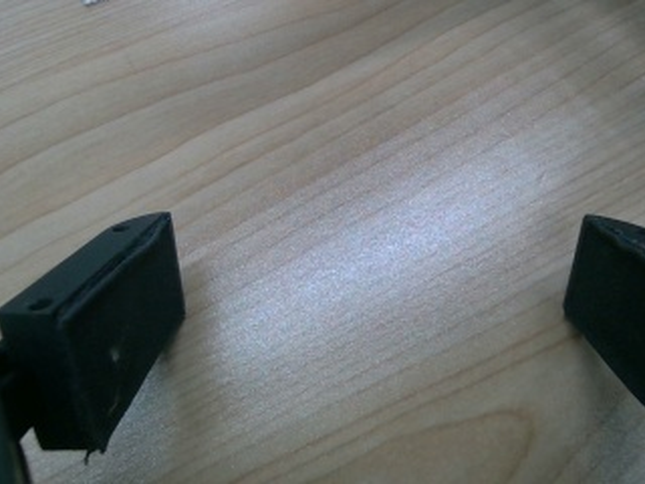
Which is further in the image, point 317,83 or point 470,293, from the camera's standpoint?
point 317,83

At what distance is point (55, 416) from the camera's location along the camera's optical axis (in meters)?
0.066

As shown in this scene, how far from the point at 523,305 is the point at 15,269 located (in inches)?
4.85

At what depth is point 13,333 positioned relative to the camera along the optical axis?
0.062 m

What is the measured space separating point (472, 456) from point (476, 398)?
12mm

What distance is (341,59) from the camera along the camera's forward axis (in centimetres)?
13.2

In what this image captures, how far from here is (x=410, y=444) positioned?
9.3 cm

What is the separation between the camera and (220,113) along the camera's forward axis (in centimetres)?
12.5

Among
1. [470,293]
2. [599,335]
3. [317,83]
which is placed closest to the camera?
[599,335]

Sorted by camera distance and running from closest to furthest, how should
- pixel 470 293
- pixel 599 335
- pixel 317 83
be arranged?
pixel 599 335 → pixel 470 293 → pixel 317 83

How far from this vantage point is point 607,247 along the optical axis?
78 mm

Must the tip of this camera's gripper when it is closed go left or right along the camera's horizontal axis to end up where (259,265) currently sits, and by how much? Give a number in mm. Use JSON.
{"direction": "left", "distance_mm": 32}

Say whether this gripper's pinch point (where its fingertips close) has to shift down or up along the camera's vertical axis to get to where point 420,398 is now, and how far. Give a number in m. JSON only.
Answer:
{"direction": "down", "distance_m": 0.033}

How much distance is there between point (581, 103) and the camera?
4.93 inches

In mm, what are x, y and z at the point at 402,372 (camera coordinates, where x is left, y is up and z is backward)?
(-18, -30, -99)

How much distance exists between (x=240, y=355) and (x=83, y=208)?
56 mm

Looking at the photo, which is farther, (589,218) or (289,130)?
(289,130)

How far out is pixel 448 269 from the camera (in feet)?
0.352

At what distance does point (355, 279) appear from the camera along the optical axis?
107 millimetres

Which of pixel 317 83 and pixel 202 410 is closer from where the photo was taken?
pixel 202 410

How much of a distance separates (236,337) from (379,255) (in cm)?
4.0

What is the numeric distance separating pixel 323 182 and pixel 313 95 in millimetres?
29

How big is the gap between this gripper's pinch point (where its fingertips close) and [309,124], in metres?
0.042

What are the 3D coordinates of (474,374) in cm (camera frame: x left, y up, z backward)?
(-3.5, -3.0, -9.8)

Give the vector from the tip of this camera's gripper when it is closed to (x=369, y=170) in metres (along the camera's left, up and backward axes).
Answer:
(0.003, 0.021, -0.007)

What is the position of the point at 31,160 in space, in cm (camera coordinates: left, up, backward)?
(7.8, 2.2, -12.1)

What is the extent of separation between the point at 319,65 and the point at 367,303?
74mm
